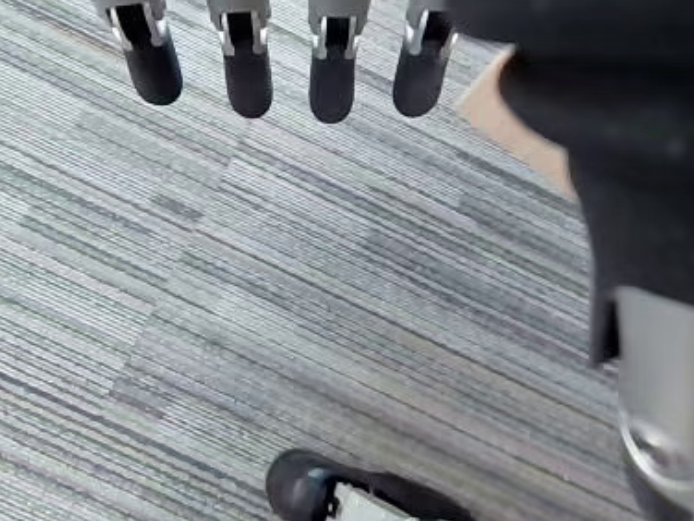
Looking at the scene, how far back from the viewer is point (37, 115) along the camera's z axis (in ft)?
1.643

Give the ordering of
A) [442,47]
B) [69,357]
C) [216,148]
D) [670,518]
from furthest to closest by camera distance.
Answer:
[216,148] → [69,357] → [442,47] → [670,518]

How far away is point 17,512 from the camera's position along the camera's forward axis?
0.451m

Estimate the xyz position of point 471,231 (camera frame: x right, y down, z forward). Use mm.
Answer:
(124, -30, 569)

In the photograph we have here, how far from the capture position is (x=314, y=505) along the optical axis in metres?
0.466

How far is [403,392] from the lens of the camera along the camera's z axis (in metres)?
0.530

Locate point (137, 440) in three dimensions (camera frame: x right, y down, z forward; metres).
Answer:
(-0.177, 0.151, 0.478)

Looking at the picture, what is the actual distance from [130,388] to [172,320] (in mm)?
66

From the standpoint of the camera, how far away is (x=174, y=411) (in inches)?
19.16

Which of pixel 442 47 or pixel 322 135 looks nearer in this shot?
pixel 442 47

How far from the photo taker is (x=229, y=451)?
1.613 ft

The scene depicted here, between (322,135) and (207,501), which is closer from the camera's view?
(207,501)

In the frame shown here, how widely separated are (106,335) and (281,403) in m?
0.165

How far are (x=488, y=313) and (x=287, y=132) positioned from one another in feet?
0.870

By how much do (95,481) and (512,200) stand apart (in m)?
0.464

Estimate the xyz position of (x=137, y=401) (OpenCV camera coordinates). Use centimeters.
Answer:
(-18.0, 12.0, 48.1)

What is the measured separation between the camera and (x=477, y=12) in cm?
4.6

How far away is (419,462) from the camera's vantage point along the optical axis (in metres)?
0.523

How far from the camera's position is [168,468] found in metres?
0.480

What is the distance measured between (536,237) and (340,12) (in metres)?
0.489

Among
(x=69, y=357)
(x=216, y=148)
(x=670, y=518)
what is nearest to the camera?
(x=670, y=518)

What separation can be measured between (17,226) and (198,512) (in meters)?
0.293

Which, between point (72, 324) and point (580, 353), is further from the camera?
point (580, 353)
